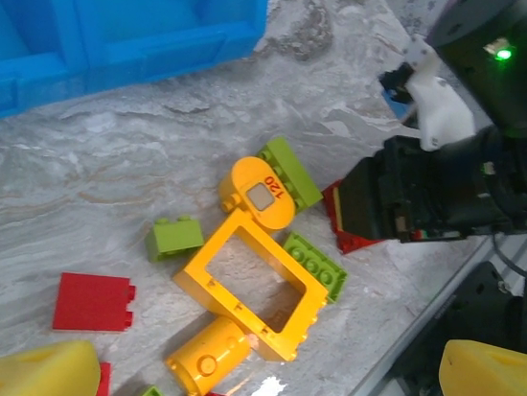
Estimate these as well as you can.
<question>In the tool frame, what's the up-or-down component of the offset to the metal rail near (370, 395) from the tool axis? Measure in centimetres.</question>
<answer>Down: 19.7 centimetres.</answer>
<question>How far does the orange cylinder near (206, 359) sit to either side of the jaws? Measure in centimetres.</question>
<answer>Left: 3.8 centimetres.</answer>
<question>Left/right offset of the metal rail near (370, 395) with respect to the end effector? Measure in centimetres.</question>
<answer>Right: 8.7 centimetres.</answer>
<question>Where along the depth axis is the orange cylinder near (206, 359), counting from the camera? Measure in centimetres.</question>
<answer>About 23.4 centimetres.</answer>
<question>if the hand moves 20 centimetres straight ahead, does it still fall short of the metal rail near (370, 395)
Yes or no?</question>
<answer>No.</answer>
